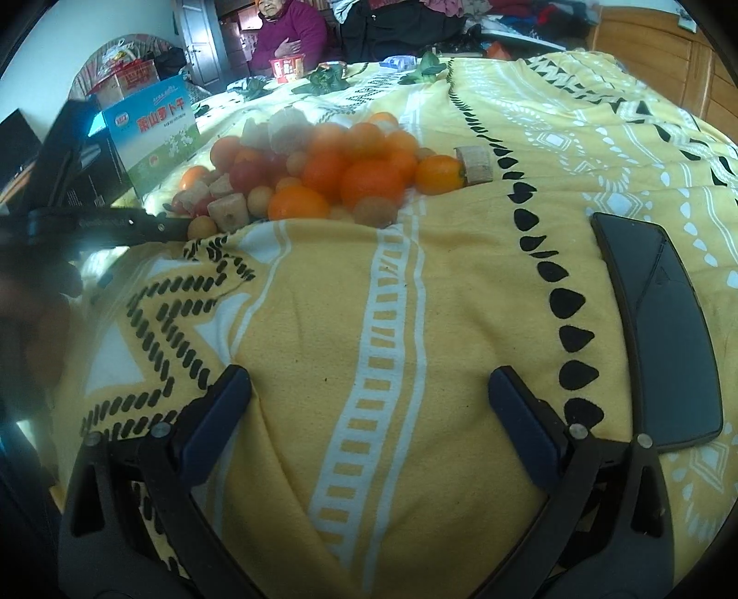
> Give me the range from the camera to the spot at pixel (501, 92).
I'd estimate 0.435 meters.
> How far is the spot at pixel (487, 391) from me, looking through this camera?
Its depth is about 0.093 meters.
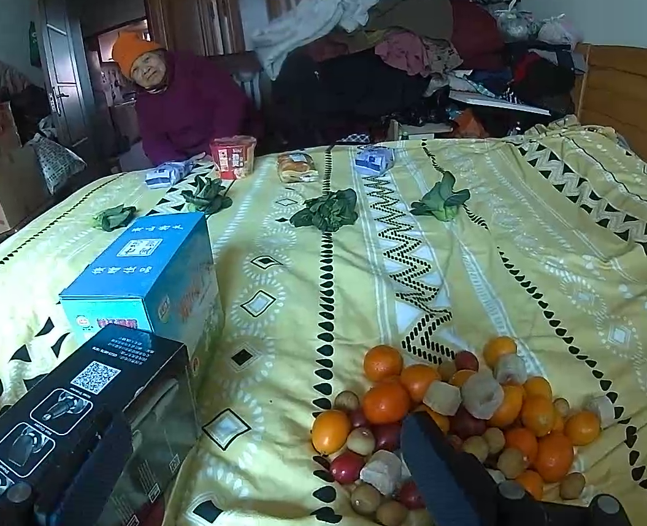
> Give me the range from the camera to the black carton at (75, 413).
I'd estimate 0.163 meters.
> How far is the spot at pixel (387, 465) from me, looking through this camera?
Its depth is about 0.255 meters.
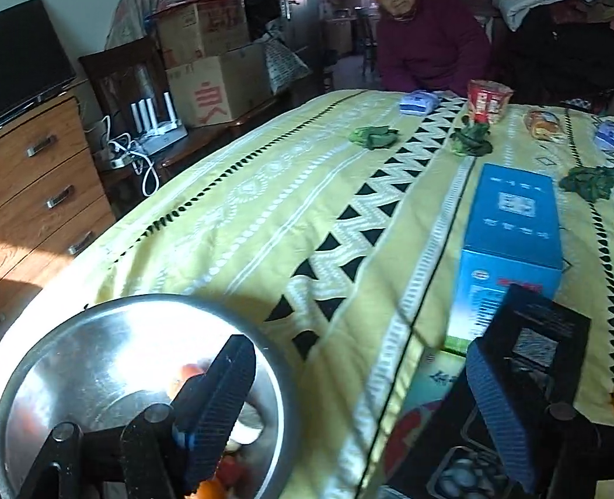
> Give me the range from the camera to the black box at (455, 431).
I'd estimate 0.147 meters.
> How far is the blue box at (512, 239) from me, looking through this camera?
Its depth is about 0.242 meters.
